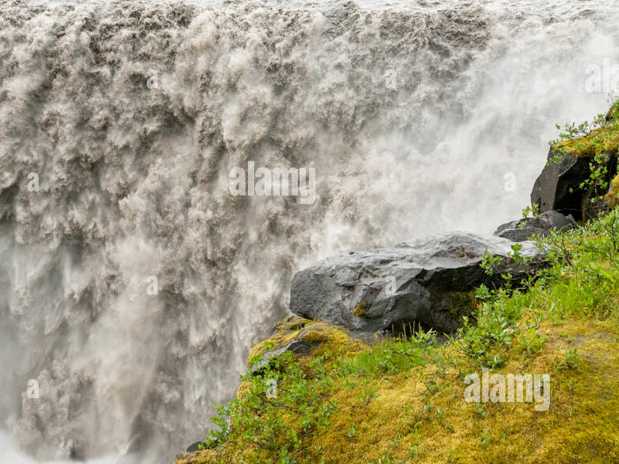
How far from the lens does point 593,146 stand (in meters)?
8.65

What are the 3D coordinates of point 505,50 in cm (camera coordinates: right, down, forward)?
(386, -359, 1278)

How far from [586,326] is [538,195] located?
4350 mm

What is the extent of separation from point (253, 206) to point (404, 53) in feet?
14.5

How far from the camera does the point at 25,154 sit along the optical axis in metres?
13.9

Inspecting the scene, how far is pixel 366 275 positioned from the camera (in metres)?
7.26

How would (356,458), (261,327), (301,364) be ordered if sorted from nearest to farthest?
1. (356,458)
2. (301,364)
3. (261,327)

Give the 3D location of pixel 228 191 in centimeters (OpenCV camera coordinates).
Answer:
(-171, -84, 1328)

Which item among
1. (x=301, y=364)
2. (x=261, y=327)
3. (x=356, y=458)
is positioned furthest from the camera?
(x=261, y=327)

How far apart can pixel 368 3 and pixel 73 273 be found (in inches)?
386

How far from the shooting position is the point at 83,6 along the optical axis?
14.6 metres

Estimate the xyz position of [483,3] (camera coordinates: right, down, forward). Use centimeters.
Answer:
(380, -502, 1415)

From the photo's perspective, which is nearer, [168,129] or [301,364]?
[301,364]

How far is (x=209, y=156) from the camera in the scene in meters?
13.5

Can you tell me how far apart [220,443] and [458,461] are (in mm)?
2404

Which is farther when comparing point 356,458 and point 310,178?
point 310,178

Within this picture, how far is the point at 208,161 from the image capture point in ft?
44.1

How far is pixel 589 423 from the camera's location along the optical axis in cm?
437

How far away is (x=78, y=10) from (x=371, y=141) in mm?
7519

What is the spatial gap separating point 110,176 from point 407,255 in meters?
8.64

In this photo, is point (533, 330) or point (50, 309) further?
point (50, 309)

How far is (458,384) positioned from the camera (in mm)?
5149

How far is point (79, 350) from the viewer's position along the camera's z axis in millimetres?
13795
